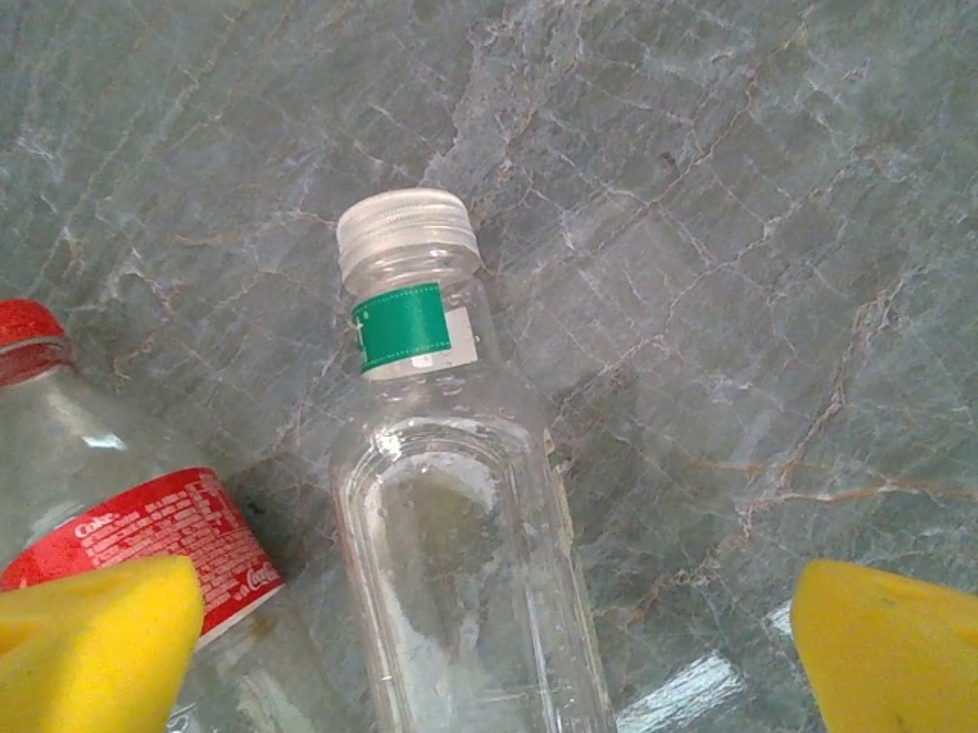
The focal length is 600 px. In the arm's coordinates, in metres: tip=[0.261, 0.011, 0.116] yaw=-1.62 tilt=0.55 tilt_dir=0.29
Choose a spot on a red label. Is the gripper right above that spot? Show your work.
Red label: pixel (181, 512)
Going straight down, the gripper lands at: (539, 523)
Gap right in the image ≈ -0.105 m
Gap up in the image ≈ -0.003 m
Image right, in the arm's axes = (cos(yaw), sin(yaw)) = (cos(-1.62), sin(-1.62)) = (-0.049, -0.999)
Image up, in the arm's axes = (-sin(yaw), cos(yaw)) = (0.999, -0.049)
Move = gap right × image right + gap up × image up = -0.105 × (-0.049, -0.999) + (-0.003) × (0.999, -0.049) = (0.002, 0.105) m
New position = tip + move = (0.261, 0.011) + (0.002, 0.105) = (0.263, 0.116) m
Length of the move = √(0.002² + 0.105²) = 0.105 m
Lined up (within 0.02 m)? 0.105 ≥ 0.02, so no
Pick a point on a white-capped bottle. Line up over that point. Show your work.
White-capped bottle: pixel (446, 489)
Going straight down, the gripper lands at: (539, 523)
Gap right in the image ≈ -0.021 m
Gap up in the image ≈ 0.008 m
Image right, in the arm's axes = (cos(yaw), sin(yaw)) = (cos(-1.62), sin(-1.62)) = (-0.049, -0.999)
Image up, in the arm's axes = (-sin(yaw), cos(yaw)) = (0.999, -0.049)
Move = gap right × image right + gap up × image up = -0.021 × (-0.049, -0.999) + 0.008 × (0.999, -0.049) = (0.009, 0.021) m
New position = tip + move = (0.261, 0.011) + (0.009, 0.021) = (0.270, 0.032) m
Length of the move = √(0.009² + 0.021²) = 0.023 m
Lined up before the move (within 0.02 m)? 0.023 ≥ 0.02, so no
